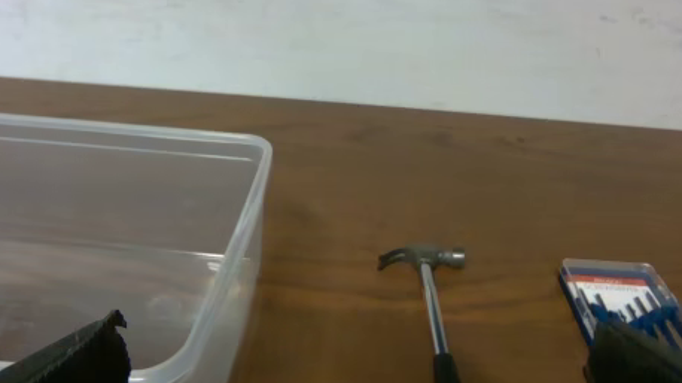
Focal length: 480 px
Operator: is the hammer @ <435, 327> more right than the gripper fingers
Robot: Yes
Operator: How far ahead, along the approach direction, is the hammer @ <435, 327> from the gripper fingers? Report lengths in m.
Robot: 0.177 m
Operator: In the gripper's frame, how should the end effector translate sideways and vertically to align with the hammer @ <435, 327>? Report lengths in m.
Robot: Right 0.053 m; down 0.146 m
